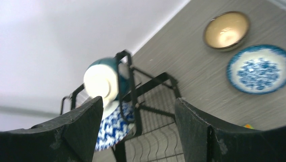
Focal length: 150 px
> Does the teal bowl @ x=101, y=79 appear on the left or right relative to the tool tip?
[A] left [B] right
A
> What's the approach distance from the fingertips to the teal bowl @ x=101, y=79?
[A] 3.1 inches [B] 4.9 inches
B
